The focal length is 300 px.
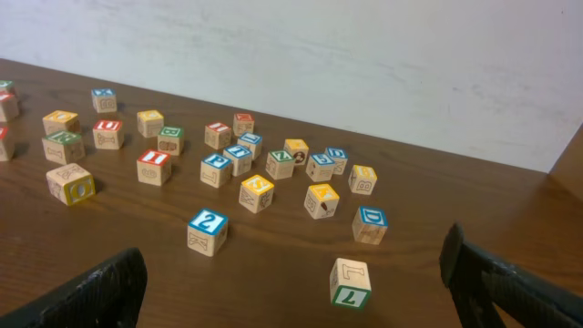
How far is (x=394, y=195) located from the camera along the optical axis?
1.493 ft

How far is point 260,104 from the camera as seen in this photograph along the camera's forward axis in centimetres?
60.2

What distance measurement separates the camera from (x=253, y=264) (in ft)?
0.969

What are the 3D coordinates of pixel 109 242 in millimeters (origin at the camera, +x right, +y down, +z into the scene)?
(-173, 77, 283)

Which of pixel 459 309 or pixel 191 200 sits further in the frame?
pixel 191 200

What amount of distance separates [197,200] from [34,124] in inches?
11.28

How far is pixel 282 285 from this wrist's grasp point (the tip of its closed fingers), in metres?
0.205

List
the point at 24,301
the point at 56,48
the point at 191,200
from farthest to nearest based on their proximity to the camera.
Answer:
the point at 56,48 → the point at 191,200 → the point at 24,301

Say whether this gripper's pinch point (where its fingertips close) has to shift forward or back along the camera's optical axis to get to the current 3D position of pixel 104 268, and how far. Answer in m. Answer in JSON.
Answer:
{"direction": "back", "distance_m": 0.018}

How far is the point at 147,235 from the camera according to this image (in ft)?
0.982

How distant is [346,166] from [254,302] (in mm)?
292

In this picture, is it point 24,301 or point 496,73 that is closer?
point 24,301

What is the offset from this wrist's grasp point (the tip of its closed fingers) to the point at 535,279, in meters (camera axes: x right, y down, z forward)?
(0.057, -0.008, -0.028)

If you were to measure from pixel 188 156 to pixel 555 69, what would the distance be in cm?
67.2

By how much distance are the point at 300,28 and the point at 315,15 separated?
35mm

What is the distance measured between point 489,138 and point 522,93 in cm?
10.2

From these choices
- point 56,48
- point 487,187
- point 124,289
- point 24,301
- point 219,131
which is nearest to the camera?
point 124,289

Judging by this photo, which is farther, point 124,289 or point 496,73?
point 496,73

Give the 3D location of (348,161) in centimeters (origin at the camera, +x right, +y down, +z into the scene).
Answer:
(10.3, -0.2, 51.0)

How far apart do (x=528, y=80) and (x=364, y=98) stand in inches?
12.09

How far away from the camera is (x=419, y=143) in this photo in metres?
0.625

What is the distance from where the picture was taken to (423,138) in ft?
2.033

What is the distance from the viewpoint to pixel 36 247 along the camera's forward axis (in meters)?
0.265

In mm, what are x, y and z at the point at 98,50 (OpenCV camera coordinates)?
(-370, -218, 571)

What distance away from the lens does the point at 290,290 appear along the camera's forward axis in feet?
0.918

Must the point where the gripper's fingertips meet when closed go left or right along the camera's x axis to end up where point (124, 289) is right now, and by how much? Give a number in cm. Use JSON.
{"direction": "left", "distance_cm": 4.6}

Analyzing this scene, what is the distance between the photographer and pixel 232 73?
575 mm
